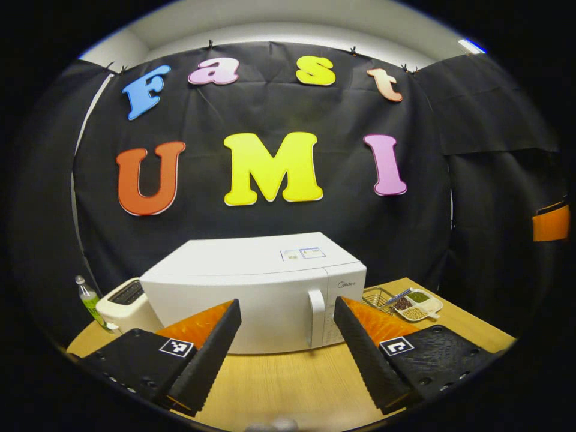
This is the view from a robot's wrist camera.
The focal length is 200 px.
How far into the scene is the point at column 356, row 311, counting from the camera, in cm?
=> about 11.2 cm
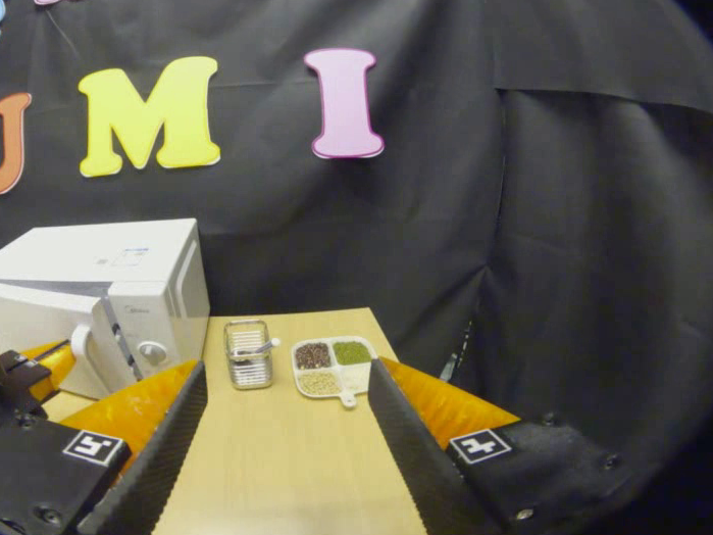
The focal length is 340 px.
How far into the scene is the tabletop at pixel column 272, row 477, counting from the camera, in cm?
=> about 35.0 cm
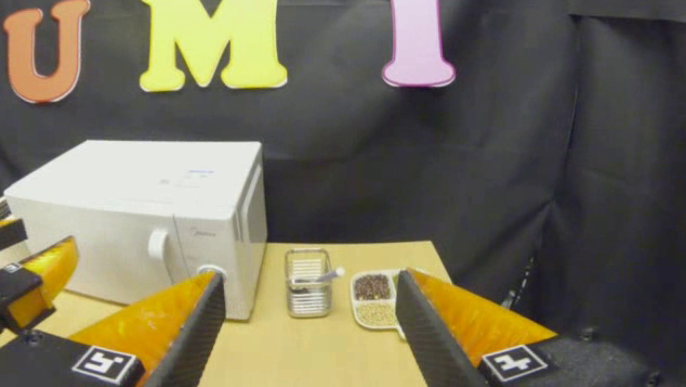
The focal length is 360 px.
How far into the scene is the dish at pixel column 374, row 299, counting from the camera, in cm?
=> about 59.4 cm
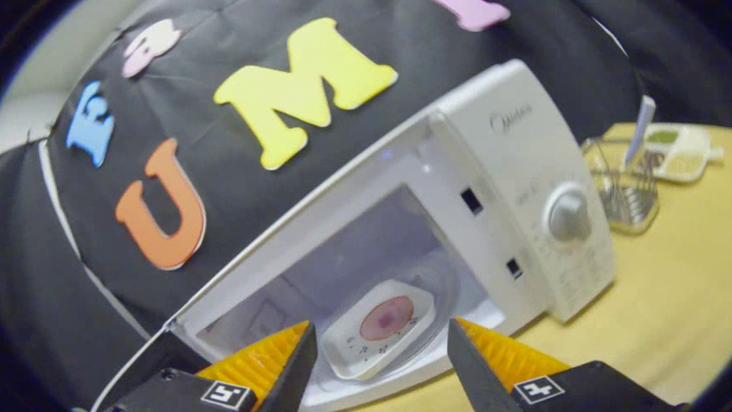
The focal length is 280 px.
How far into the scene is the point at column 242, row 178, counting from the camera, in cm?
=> about 55.2 cm
